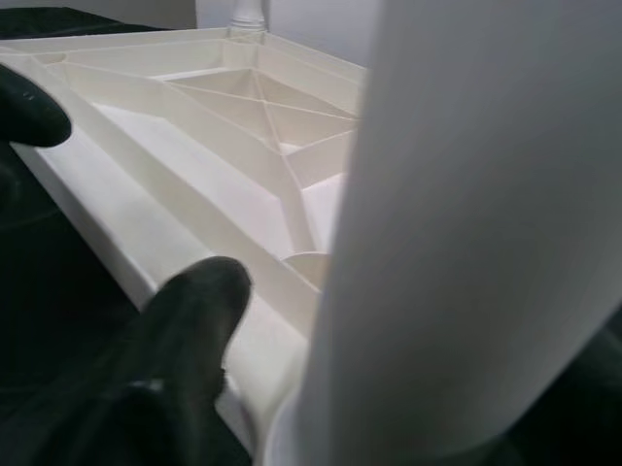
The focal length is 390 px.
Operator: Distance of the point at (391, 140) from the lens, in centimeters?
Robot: 6.6 cm
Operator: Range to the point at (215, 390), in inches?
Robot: 2.6 in
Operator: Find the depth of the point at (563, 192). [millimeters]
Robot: 54 mm
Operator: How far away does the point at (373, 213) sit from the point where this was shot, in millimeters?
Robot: 70 mm
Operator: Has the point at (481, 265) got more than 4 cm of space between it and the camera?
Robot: yes
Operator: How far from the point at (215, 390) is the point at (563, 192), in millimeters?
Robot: 61 mm
